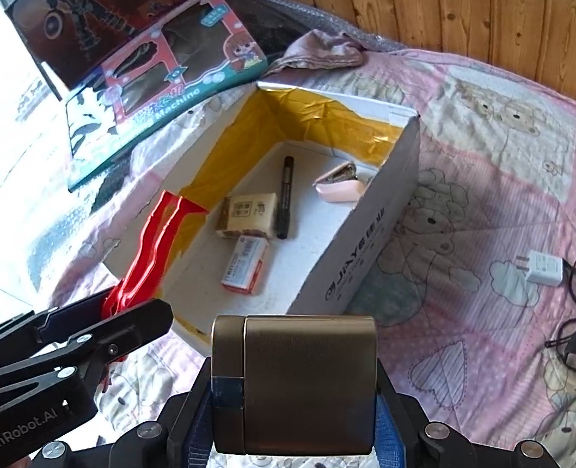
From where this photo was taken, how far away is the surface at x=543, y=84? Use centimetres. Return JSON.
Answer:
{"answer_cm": 42.5}
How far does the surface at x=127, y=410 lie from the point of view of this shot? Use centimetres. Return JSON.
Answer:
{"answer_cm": 35.5}
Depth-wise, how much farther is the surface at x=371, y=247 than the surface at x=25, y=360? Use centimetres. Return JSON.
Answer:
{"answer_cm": 23.5}
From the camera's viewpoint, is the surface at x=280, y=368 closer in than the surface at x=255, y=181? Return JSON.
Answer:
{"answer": true}
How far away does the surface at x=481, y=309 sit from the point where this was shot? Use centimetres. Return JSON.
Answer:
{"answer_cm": 30.7}
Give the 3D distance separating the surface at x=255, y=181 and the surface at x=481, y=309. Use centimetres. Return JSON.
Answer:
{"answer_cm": 34.6}
